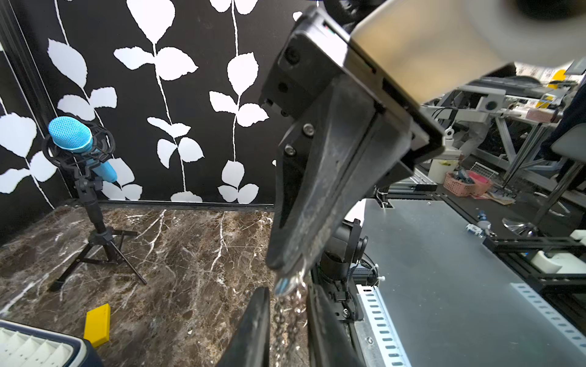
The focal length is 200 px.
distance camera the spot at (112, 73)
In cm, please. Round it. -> 55 cm
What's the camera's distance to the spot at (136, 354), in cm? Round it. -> 32 cm
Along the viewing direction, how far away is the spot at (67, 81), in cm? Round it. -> 55 cm
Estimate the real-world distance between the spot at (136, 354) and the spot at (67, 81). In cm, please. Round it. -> 65 cm
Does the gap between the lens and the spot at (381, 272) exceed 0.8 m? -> no
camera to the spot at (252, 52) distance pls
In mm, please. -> 542 mm
